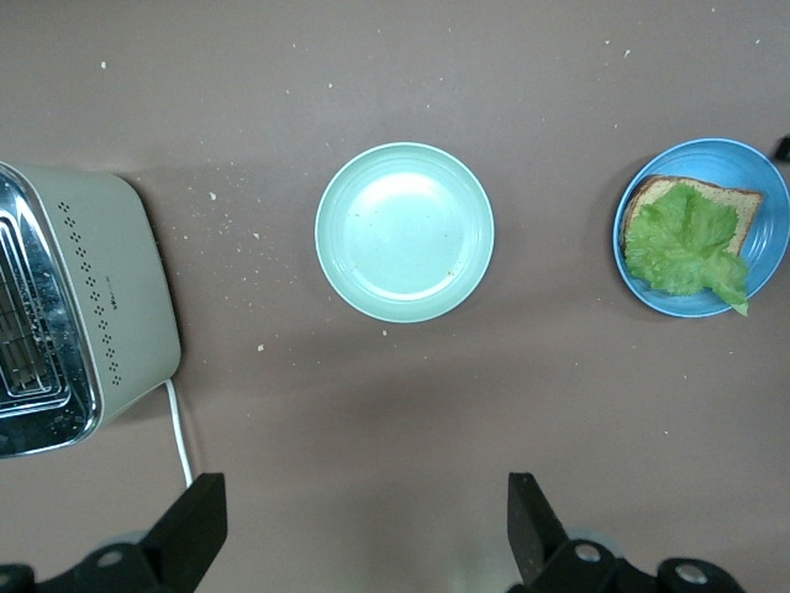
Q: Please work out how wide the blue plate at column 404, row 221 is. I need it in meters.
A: 0.198 meters
